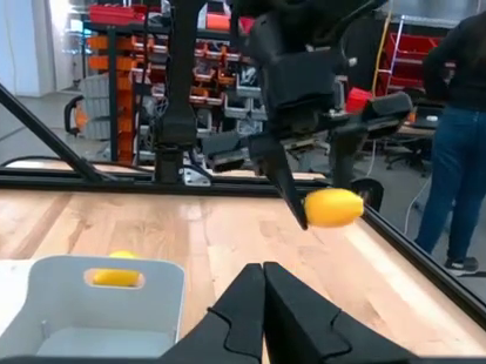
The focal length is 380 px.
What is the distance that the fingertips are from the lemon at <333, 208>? approx 21.6 cm
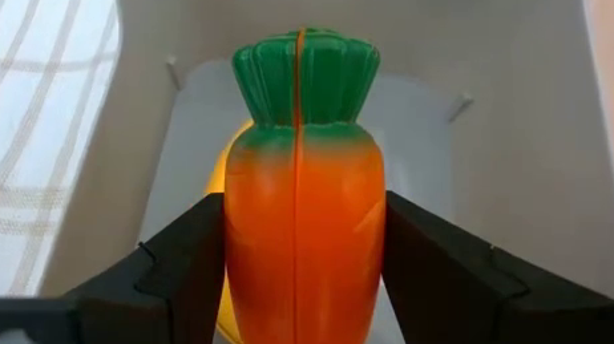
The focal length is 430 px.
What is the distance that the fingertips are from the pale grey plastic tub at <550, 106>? approx 8.4 cm
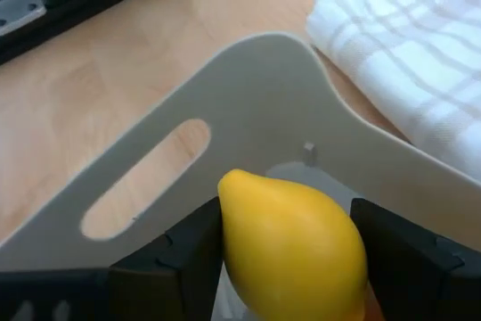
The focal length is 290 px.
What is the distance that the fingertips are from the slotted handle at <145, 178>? approx 10.3 cm
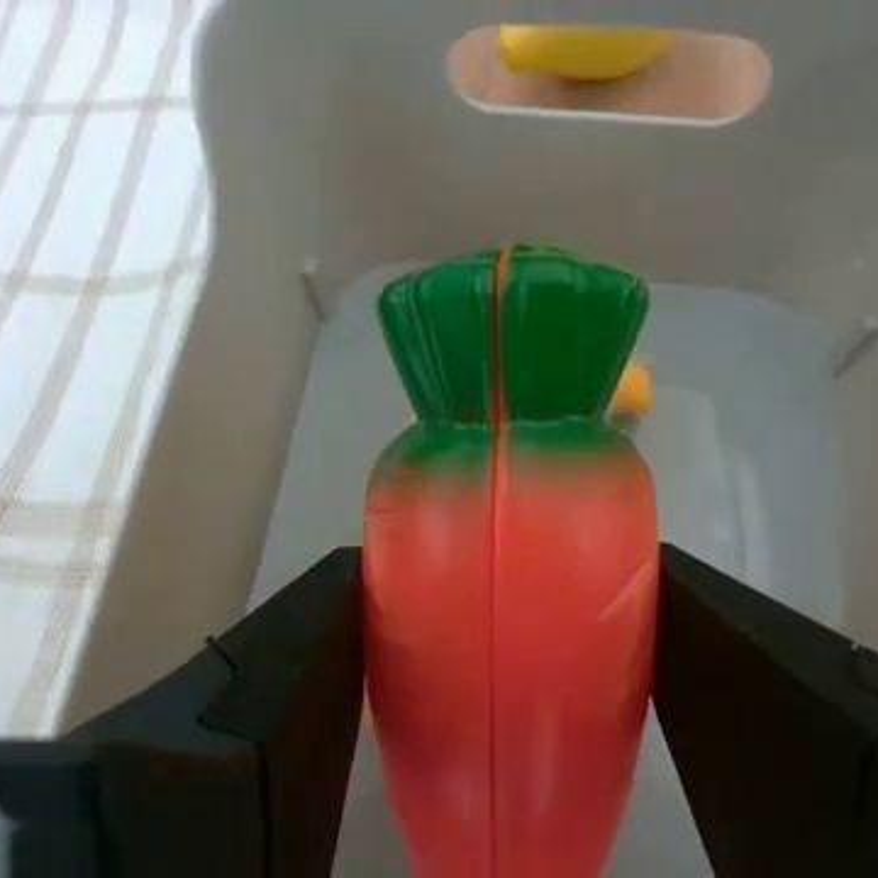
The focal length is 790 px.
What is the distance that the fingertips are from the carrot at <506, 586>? approx 1.6 cm
